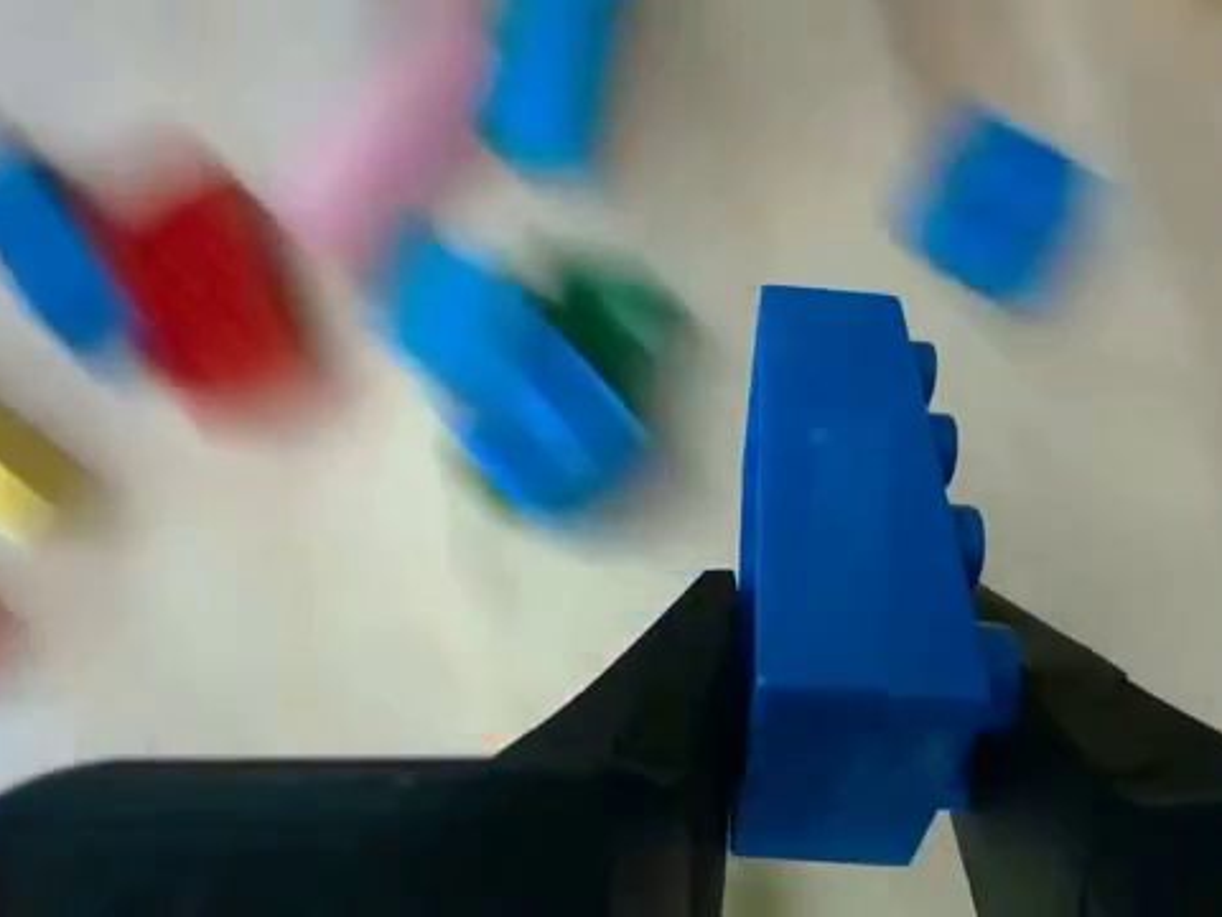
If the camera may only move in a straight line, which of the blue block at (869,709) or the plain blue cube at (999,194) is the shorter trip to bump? the blue block
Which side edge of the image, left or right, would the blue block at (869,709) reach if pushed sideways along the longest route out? left
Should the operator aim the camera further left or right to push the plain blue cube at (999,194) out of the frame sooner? left
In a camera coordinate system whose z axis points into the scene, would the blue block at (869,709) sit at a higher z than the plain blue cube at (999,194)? no
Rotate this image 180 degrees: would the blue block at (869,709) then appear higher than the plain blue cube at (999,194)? yes
